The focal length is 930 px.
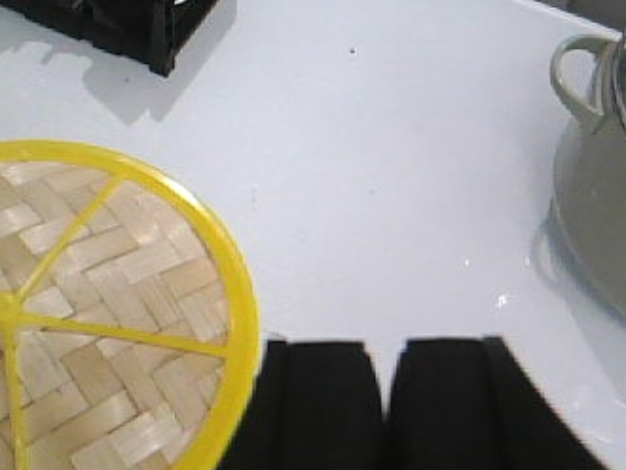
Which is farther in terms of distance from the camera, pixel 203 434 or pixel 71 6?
pixel 71 6

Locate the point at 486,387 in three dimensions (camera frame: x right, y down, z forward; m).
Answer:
(0.019, 0.017, 0.104)

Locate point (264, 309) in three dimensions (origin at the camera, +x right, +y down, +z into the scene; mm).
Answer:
(-31, 49, 623)

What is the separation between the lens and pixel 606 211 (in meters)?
0.587

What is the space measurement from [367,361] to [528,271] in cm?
56.7

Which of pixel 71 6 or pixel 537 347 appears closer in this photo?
pixel 537 347

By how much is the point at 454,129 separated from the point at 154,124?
22.9 cm

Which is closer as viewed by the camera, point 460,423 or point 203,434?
point 460,423

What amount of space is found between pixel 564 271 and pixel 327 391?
58.9 centimetres

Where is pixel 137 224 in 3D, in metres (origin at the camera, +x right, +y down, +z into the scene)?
(-0.087, -0.006, 0.471)

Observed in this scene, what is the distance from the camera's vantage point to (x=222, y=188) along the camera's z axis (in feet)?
2.196

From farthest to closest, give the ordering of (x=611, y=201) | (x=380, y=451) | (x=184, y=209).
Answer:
(x=611, y=201), (x=184, y=209), (x=380, y=451)

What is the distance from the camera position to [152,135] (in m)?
0.688

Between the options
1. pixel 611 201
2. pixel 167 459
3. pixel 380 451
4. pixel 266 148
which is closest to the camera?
pixel 380 451

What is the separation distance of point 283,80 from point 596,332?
30.2 cm

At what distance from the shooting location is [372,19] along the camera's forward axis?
2.536 ft

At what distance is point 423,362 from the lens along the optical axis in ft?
0.363

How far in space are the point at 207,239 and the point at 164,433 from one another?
0.329 feet

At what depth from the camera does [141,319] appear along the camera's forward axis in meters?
0.443

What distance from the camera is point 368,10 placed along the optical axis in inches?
30.69

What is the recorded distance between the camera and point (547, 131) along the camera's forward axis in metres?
0.733

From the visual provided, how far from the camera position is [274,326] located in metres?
0.618

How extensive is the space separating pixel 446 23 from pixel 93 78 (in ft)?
0.967
